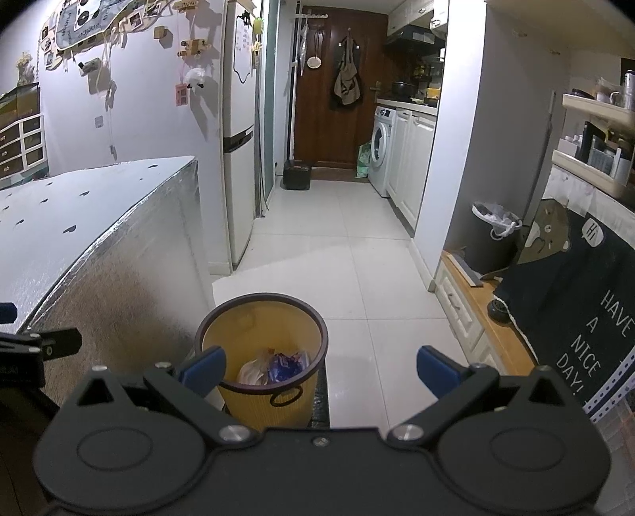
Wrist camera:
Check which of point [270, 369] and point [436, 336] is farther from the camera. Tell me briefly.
Point [436, 336] is the farther one.
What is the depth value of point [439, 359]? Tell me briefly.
I'd estimate 11.0 cm.
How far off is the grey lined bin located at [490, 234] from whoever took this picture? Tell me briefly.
Around 111.7 cm.
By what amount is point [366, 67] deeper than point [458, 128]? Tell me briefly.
Looks like 145.1 cm.
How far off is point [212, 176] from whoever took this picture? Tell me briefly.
About 122.7 cm from the camera.
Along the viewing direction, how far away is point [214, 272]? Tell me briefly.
152.2 cm from the camera.
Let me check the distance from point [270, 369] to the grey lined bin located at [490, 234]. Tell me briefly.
The distance is about 104.3 cm.
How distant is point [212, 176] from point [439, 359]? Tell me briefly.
Roughly 133.8 cm in a straight line.
